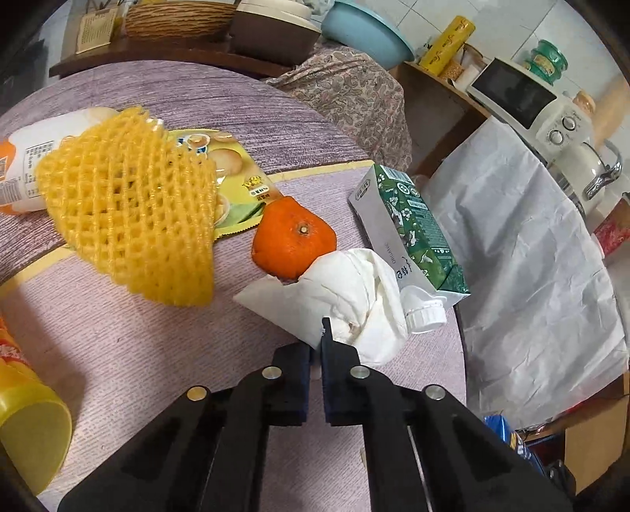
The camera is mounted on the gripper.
Nearer to camera: point [250, 313], or point [480, 320]?
(A) point [250, 313]
(B) point [480, 320]
Answer:
(A)
how far point [250, 313] from point [480, 320]
(A) 29.6 cm
(B) 49.9 cm
Answer:
(B)
Point [343, 385] vs point [279, 319], which is nearer the lens?
(A) point [279, 319]
(B) point [343, 385]
Answer:
(B)
Point [270, 248] is less than 8.9 cm from camera, true?
(A) Yes
(B) No
Answer:
(B)
distance from camera to point [340, 377]?
(A) 2.9 cm
(B) 7.8 cm
(C) 4.7 cm
Answer:
(B)
Point [314, 107] is how far from the camera?
(A) 56.3 cm
(B) 28.4 cm
Answer:
(A)
